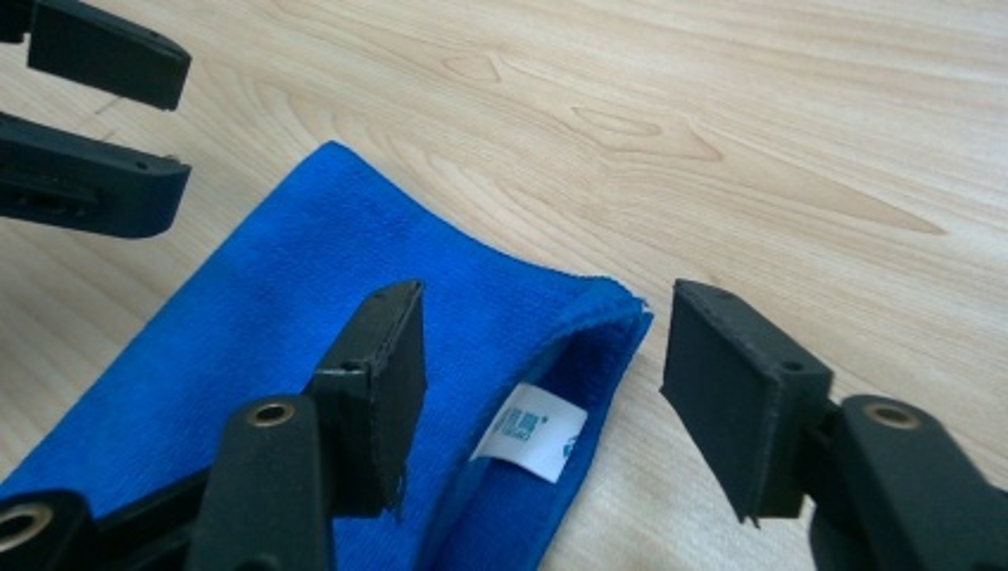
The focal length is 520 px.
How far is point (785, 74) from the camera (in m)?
0.207
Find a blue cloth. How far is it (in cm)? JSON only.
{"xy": [531, 324], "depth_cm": 14.9}
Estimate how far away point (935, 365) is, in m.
0.144
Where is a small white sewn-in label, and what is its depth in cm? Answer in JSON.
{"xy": [531, 436], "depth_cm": 12.9}
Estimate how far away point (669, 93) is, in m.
0.209
